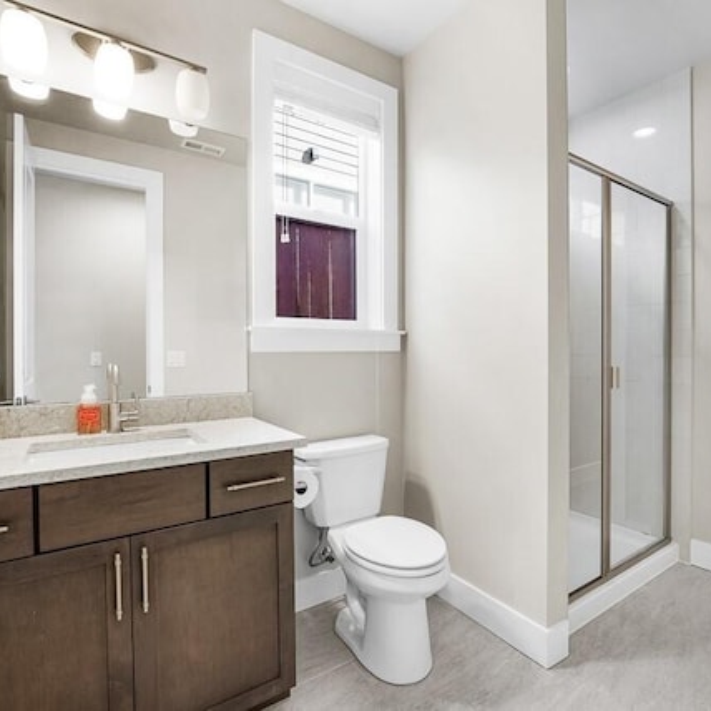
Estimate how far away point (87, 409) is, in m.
1.635
